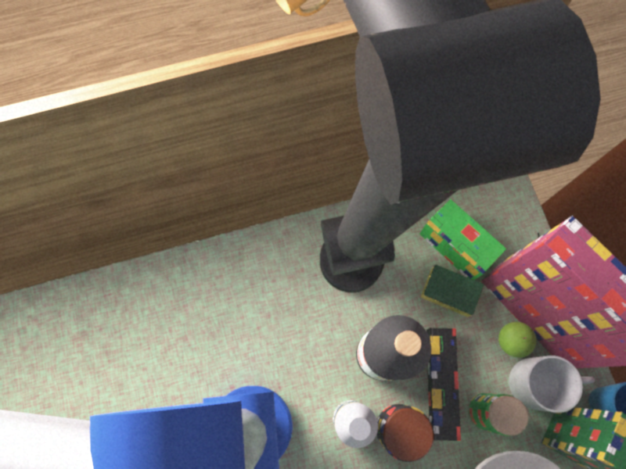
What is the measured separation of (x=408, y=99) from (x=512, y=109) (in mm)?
50

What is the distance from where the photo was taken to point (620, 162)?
1.263 m

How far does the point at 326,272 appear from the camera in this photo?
3.188ft

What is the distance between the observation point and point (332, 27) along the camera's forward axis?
2.391 feet

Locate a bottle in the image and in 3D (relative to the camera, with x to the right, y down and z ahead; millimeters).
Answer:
(355, 424), at (59, 264, 750)

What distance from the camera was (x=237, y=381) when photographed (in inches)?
37.66

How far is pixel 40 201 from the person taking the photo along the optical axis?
3.081ft

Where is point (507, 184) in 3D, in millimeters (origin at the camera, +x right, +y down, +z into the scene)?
(380, -99, 1051)

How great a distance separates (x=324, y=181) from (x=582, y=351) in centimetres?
63.9

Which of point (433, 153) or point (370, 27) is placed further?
point (370, 27)

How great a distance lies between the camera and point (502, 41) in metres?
0.253

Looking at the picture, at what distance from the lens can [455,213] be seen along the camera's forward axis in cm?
95.7

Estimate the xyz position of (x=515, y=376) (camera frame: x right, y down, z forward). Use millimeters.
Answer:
(348, 244, 926)

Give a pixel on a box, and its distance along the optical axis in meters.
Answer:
(462, 241), 0.943 meters

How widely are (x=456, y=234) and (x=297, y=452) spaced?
0.468 meters

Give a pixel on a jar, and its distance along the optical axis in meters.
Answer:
(404,432), 0.836 meters

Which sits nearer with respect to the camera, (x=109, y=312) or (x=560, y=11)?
(x=560, y=11)

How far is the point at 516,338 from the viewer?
91.8 cm

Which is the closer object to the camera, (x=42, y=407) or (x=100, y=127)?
(x=100, y=127)

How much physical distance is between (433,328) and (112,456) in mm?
692
